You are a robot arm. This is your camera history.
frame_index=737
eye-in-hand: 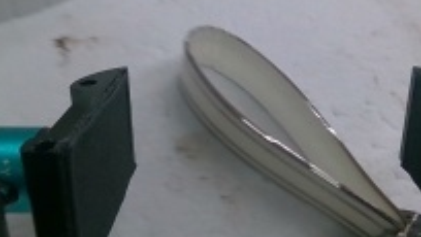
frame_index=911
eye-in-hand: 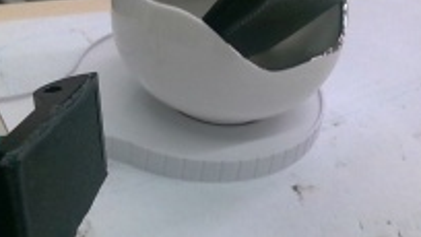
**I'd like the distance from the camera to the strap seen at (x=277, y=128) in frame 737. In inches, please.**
~5 in

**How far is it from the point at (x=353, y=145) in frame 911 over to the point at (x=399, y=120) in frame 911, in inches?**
~2 in

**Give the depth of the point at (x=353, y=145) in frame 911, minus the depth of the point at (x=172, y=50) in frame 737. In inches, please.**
6 in

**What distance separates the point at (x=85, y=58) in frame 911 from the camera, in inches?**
~12 in

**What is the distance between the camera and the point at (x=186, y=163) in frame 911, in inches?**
~10 in

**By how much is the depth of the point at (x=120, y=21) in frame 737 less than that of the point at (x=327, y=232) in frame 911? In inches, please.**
3 in

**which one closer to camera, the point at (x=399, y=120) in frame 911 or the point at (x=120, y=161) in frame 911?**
the point at (x=120, y=161) in frame 911

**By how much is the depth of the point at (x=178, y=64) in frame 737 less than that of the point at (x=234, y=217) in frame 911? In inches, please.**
3 in

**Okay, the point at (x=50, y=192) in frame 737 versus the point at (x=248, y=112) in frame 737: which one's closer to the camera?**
the point at (x=50, y=192) in frame 737

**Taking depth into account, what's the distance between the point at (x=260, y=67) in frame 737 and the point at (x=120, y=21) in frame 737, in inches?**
~2 in

